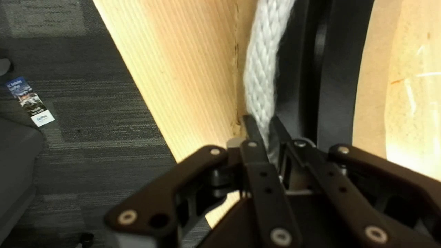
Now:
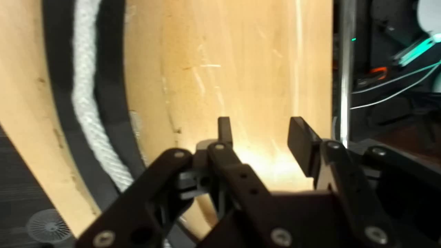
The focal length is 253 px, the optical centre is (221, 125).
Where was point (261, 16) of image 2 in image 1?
out of view
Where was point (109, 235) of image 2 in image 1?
on the gripper
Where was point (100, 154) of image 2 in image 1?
hidden
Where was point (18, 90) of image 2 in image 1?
[198, 126]
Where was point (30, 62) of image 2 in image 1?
[213, 93]
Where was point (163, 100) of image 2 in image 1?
[359, 126]
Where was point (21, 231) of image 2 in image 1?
hidden
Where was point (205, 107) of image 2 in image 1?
[411, 131]
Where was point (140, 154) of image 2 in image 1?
hidden
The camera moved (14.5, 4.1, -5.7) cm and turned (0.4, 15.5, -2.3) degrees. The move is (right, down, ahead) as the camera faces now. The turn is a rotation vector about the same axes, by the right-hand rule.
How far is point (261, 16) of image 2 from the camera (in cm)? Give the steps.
In image 1: out of view, so can't triangulate
Depth ≈ 34.2 cm
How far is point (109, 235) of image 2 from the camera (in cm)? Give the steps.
In image 1: it moves with the camera, so can't triangulate
Depth ≈ 7.4 cm
